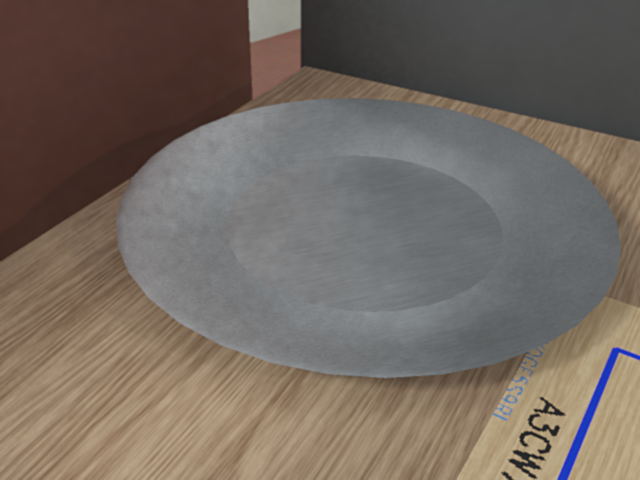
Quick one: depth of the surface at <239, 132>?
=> roughly 0.442 m
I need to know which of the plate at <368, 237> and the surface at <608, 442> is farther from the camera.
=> the plate at <368, 237>
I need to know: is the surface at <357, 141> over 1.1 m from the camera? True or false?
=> false
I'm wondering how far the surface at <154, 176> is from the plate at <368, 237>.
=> roughly 0.125 m
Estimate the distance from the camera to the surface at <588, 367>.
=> roughly 0.300 m
